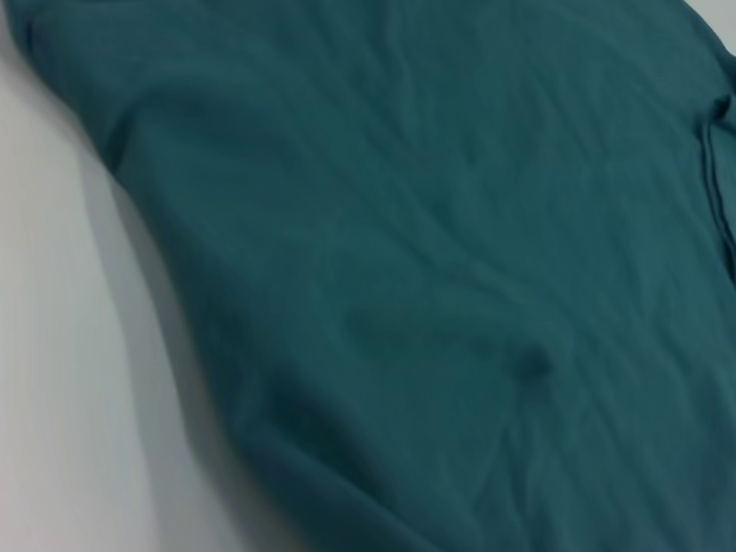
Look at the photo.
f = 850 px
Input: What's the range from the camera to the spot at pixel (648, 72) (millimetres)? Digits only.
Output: 522
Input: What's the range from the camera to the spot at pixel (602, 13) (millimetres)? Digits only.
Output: 532
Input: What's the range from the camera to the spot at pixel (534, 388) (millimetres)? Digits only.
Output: 296
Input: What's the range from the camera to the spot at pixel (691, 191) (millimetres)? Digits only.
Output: 463
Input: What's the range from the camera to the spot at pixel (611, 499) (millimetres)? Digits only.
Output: 289
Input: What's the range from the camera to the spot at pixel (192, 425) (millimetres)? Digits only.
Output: 215
